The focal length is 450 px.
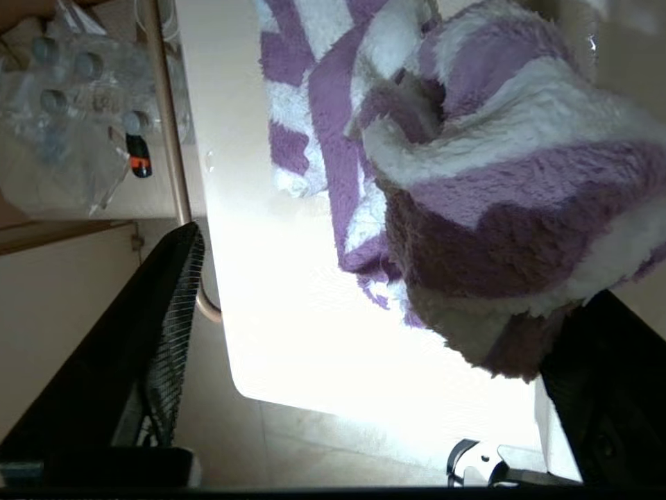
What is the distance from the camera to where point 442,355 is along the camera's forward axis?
28.3 cm

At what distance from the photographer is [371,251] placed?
238 mm

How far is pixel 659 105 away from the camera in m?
0.223

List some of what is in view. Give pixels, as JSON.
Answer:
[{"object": "towel", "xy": [490, 187]}]

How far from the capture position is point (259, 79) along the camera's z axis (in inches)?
11.79

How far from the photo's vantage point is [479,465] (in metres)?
0.352

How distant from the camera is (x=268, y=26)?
0.255 metres

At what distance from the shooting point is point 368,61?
0.574 feet
